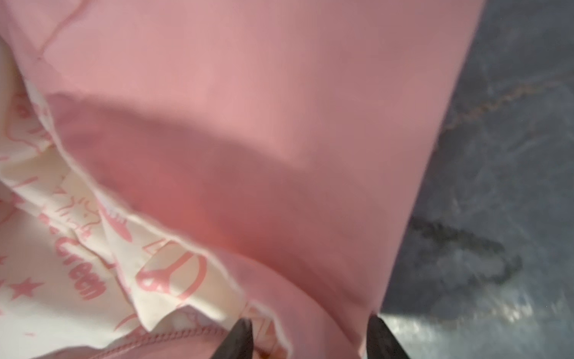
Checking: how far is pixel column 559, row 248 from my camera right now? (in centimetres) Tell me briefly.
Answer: Approximately 6.9 centimetres.
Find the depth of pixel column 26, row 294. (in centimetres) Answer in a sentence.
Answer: Pixel column 26, row 294 sits about 13.9 centimetres away.
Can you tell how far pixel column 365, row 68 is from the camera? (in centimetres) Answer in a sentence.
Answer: That's 8.3 centimetres.
